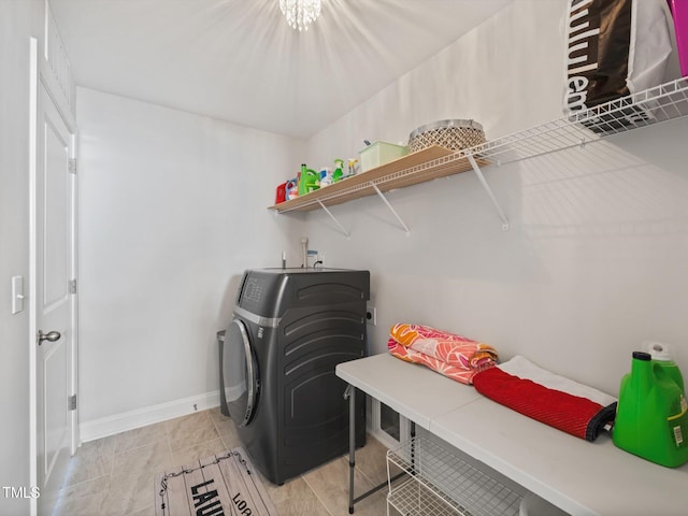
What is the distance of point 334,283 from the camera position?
1.92 m

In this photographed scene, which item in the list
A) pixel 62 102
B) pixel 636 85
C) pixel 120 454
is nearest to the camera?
pixel 636 85

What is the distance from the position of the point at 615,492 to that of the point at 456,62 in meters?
1.89

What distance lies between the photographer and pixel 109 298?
90.5 inches

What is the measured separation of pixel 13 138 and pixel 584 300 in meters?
2.14

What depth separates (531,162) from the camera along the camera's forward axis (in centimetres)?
136

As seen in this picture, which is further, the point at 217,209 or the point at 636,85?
the point at 217,209

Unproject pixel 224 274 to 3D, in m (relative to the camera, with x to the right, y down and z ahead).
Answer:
(-1.08, 0.15, 2.77)

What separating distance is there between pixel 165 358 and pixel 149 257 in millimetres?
832

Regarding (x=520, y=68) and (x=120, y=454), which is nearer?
(x=520, y=68)

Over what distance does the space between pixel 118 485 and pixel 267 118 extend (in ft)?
9.12

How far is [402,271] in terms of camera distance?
201cm

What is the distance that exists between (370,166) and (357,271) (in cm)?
69

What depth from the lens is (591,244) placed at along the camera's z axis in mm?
1180

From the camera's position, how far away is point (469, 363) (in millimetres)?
1330

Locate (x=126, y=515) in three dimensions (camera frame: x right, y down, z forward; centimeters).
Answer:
(-110, 131, 156)

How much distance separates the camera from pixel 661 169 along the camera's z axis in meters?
1.03

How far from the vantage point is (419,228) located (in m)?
1.89

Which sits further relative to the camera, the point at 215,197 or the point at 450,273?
the point at 215,197

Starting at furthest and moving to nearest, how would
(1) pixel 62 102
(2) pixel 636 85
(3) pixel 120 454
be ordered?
(3) pixel 120 454
(1) pixel 62 102
(2) pixel 636 85

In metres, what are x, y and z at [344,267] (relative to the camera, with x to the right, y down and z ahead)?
(0.00, 0.08, 2.56)

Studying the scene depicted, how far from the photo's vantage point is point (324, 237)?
9.36 feet

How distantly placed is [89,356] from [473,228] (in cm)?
274
